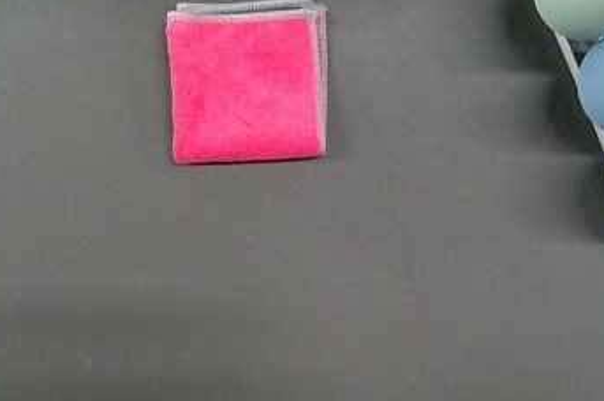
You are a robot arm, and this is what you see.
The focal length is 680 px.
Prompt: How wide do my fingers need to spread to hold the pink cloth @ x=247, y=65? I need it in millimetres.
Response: From the image, the width of the pink cloth @ x=247, y=65 is estimated at 118 millimetres.

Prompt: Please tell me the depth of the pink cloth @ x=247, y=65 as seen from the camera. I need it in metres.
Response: The pink cloth @ x=247, y=65 is at a depth of 0.521 metres.

